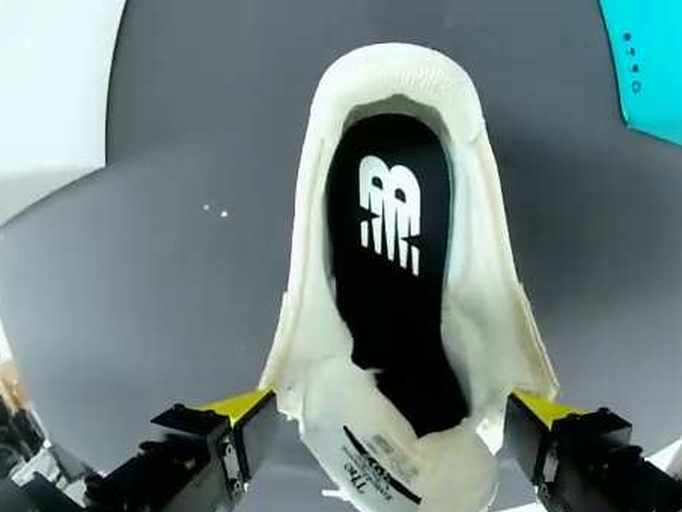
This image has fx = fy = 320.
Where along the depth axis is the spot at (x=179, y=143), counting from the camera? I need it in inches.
Approximately 7.6 in.
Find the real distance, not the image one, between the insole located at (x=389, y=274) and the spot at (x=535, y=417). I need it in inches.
Approximately 4.0 in.
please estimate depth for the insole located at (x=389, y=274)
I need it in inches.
Approximately 6.3 in.
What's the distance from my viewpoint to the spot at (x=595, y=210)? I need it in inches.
Approximately 6.7 in.
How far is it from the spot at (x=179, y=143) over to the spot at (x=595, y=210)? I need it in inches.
Approximately 11.6 in.
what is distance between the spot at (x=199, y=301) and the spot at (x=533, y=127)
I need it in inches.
Approximately 10.2 in.
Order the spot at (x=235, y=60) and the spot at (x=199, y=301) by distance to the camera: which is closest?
The spot at (x=235, y=60).
